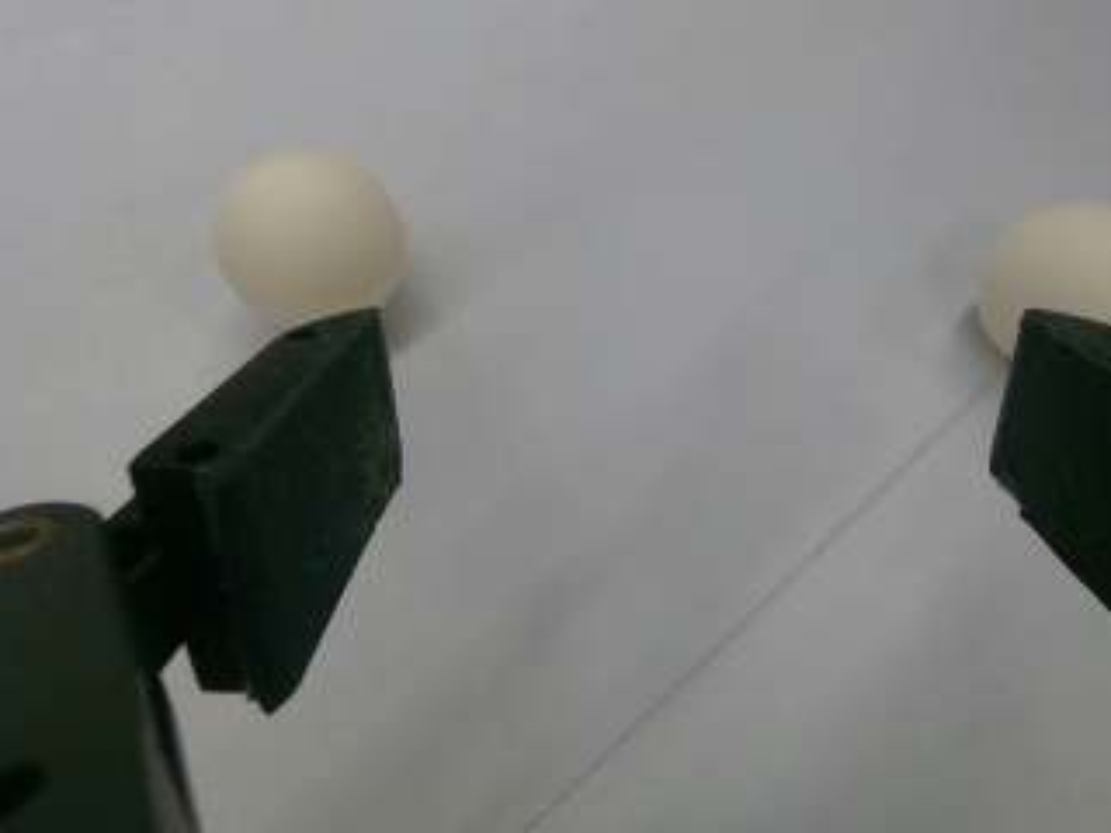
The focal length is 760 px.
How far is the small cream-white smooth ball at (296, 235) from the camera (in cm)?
15.6
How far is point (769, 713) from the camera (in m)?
0.149
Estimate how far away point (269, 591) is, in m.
0.071
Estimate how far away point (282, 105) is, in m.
0.215
